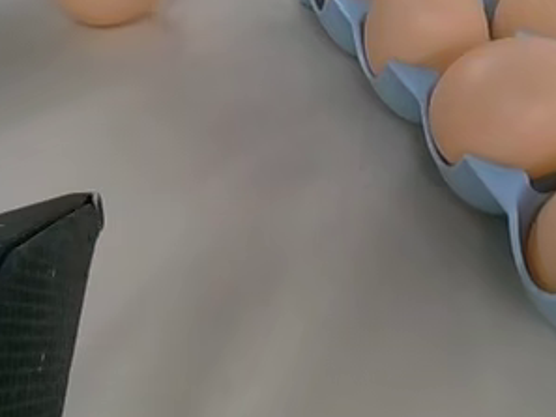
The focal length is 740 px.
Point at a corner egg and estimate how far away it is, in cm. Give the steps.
Location: (425, 17)
Edges: (365, 22), (485, 19)
Apparent span = √((485 − 365)² + (22 − 19)²) = 120 px
Physical span ≈ 4.0 cm
Depth = focal length × physical span ÷ apparent span = 740 × 4.0 ÷ 120 = 24.7 cm
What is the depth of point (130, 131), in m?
0.259
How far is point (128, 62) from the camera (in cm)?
29.3
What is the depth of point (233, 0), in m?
0.337
